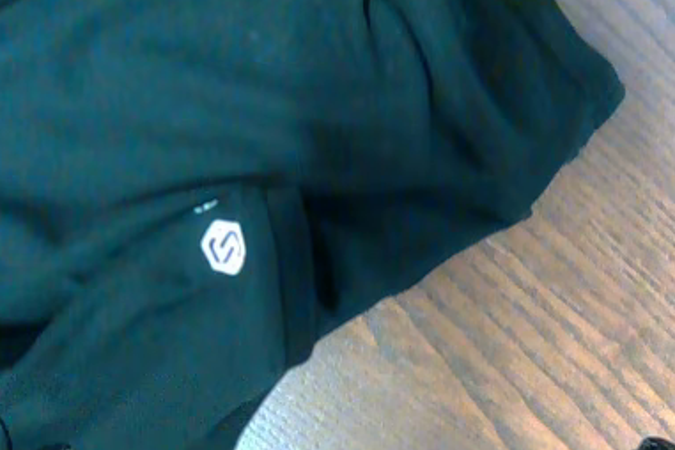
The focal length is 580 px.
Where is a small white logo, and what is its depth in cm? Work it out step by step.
Position in the image: (224, 243)
Endpoints: (223, 220), (223, 271)
Apparent size = 271 - 220 = 51 px
Actual size ≈ 1.9 cm
Depth = focal length × actual size / apparent size = 580 × 1.9 / 51 = 21.6 cm
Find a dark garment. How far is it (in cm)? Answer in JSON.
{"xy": [66, 101], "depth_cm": 23.2}
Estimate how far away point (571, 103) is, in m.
0.25
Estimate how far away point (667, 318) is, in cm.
26.9
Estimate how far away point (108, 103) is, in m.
0.23
